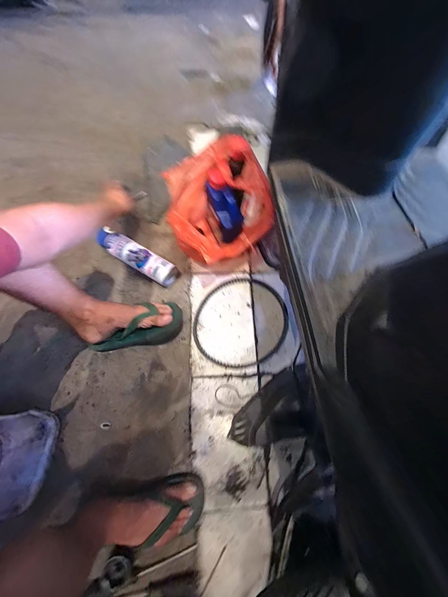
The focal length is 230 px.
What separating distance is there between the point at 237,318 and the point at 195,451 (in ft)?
1.150

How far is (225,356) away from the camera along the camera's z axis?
61.6cm

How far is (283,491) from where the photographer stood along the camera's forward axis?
53.3cm

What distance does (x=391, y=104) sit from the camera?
370 millimetres

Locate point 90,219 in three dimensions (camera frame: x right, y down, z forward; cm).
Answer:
(-24.0, -14.2, 40.7)

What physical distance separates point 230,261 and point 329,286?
0.386 metres

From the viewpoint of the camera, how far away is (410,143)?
14.58 inches

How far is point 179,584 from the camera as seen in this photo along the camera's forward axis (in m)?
0.469

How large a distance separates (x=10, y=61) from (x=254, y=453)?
5.343ft

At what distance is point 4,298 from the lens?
0.619 meters

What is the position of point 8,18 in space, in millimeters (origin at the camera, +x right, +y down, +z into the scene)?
(-918, -1195, 966)

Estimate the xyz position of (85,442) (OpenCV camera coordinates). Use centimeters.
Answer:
(-32.6, 33.8, 53.2)

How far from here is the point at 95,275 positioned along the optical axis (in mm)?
654

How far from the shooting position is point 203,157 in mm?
545

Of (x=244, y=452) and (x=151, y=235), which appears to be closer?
(x=244, y=452)

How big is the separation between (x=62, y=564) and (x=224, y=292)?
2.239 feet

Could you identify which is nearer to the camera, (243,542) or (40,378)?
(243,542)

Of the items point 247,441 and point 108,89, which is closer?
point 247,441

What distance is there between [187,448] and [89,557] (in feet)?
0.853

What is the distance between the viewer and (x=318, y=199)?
0.440 metres

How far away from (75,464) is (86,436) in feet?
0.182
